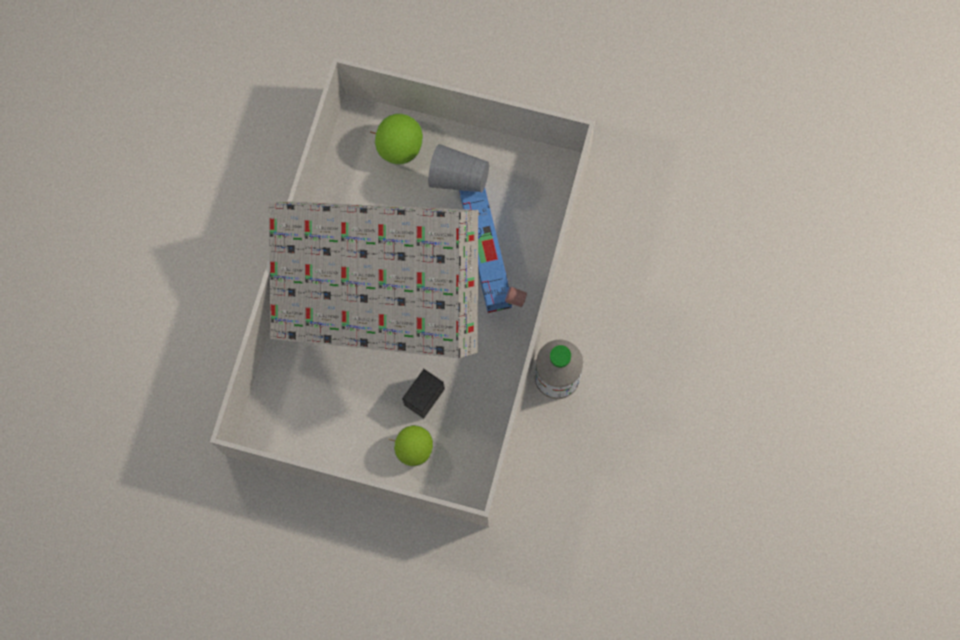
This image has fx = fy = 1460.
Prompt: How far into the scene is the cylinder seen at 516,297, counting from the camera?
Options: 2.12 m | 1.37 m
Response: 2.12 m

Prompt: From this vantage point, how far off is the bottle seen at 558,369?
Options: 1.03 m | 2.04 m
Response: 2.04 m

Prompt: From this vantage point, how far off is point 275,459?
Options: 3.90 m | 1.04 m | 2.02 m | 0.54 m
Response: 2.02 m

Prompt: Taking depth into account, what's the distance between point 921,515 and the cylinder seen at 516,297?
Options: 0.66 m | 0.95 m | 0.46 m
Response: 0.66 m

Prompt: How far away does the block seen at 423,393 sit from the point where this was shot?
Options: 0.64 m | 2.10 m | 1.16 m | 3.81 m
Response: 2.10 m

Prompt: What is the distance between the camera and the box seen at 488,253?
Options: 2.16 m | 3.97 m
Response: 2.16 m

